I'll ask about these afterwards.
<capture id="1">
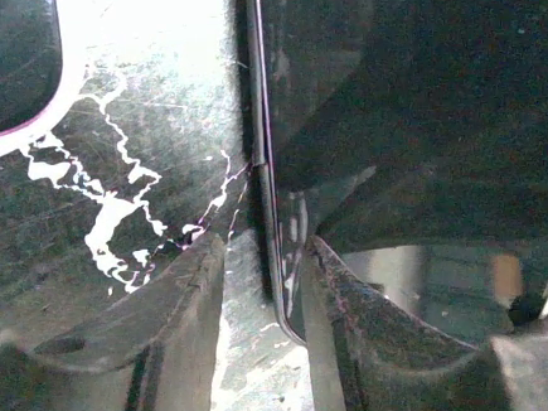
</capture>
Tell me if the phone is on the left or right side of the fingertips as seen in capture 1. Right
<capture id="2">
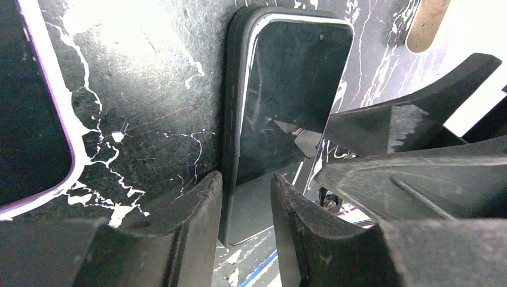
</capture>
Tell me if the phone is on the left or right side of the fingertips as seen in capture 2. Left
